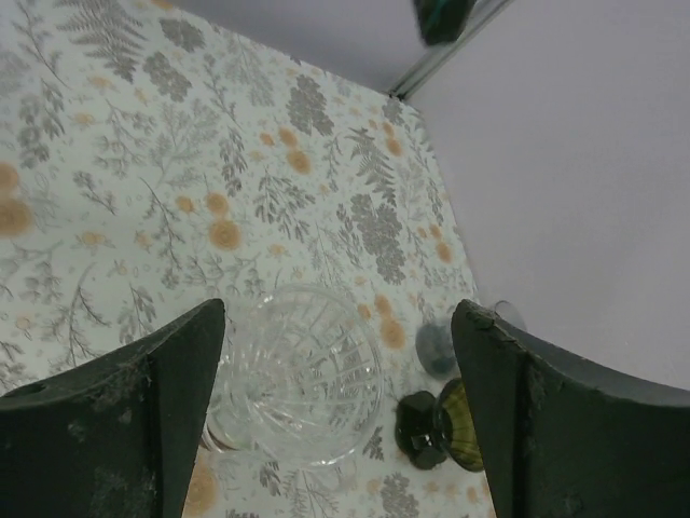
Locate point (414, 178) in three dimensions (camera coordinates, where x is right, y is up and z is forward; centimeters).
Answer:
(13.2, 15.1, 78.1)

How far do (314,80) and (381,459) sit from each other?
587 mm

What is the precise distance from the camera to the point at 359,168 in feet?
2.27

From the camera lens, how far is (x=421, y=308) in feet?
2.13

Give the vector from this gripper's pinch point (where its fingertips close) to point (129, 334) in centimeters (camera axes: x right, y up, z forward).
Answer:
(-19.5, -5.0, 23.8)

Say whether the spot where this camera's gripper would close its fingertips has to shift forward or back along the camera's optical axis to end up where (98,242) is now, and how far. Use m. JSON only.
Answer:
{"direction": "forward", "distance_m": 0.252}

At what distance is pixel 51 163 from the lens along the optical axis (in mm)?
403

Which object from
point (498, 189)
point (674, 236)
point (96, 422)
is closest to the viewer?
point (96, 422)

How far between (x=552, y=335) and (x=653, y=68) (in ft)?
1.31

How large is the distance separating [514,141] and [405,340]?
399 millimetres

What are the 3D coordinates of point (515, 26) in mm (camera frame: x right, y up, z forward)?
(302, 408, 730)

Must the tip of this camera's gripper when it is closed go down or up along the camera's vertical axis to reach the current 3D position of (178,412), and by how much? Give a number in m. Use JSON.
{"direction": "down", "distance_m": 0.021}

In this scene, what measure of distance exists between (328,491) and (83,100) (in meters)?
0.49

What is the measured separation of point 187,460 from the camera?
0.11 metres

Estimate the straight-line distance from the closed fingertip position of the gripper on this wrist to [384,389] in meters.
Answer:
0.42

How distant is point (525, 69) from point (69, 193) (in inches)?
27.68

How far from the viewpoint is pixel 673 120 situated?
1.811ft

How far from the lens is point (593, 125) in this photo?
62.7 cm

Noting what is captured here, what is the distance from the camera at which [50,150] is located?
40.7 cm

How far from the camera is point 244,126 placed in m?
0.57

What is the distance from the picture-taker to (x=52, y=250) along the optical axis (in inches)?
14.75

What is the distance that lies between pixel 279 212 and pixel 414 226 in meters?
0.26

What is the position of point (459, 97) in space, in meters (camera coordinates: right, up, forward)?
(0.227, 0.317, 0.819)

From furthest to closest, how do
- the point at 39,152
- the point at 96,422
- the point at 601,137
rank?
the point at 601,137, the point at 39,152, the point at 96,422

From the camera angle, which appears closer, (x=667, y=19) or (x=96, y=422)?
(x=96, y=422)

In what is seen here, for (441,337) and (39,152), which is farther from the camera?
(441,337)
